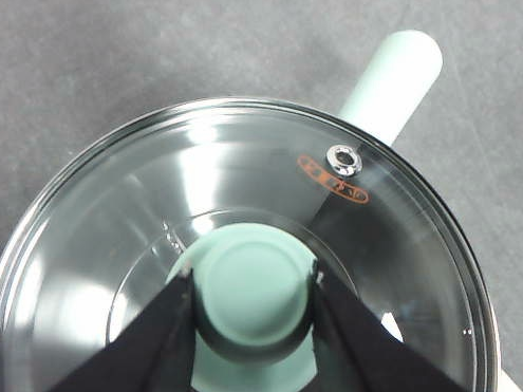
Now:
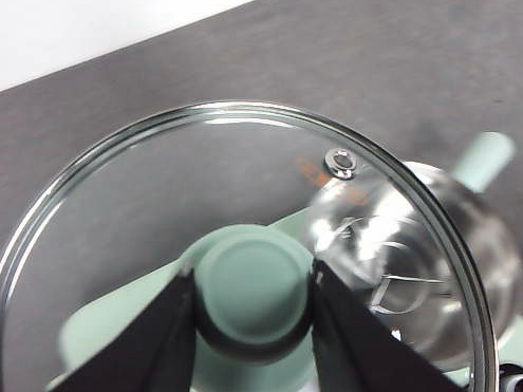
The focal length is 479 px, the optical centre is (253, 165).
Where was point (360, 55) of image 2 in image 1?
out of view
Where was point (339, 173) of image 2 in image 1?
moved
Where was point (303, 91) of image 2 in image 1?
[129, 14]
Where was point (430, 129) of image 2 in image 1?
[324, 49]
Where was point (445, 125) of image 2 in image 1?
[345, 40]
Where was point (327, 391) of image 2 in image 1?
on the gripper
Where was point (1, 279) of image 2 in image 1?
moved
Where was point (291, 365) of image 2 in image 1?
moved
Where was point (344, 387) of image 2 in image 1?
on the gripper
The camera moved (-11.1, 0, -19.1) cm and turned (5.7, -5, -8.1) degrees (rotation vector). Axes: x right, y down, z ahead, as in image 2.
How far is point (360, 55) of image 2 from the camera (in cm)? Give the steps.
Same point in image 1: out of view, so can't triangulate
Depth by eye: about 62.0 cm
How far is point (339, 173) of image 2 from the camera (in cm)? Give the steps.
Same point in image 1: it moved, so can't triangulate
Depth by eye: about 17.8 cm
